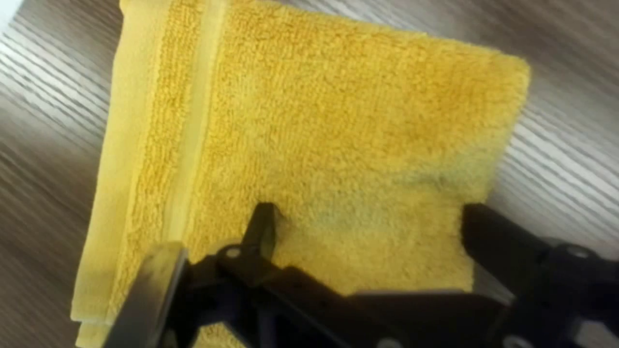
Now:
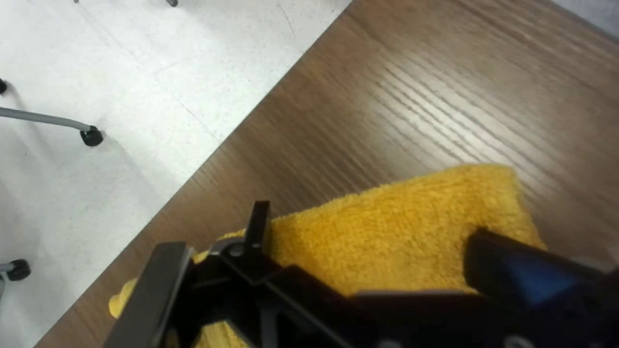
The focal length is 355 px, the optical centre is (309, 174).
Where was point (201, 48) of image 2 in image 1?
out of view
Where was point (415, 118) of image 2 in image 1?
out of view
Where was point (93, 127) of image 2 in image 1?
out of view
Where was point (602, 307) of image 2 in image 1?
on the gripper
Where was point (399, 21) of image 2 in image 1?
out of view
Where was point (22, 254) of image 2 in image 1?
out of view
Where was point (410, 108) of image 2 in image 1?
out of view
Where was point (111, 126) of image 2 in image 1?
out of view
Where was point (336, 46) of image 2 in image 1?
out of view
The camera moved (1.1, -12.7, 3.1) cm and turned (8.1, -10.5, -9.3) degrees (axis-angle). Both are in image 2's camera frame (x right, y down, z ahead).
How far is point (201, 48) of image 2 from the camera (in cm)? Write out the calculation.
Same point in image 1: out of view, so can't triangulate
Depth ≈ 102.5 cm
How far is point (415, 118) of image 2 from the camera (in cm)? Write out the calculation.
Same point in image 1: out of view, so can't triangulate
Depth ≈ 16.1 cm
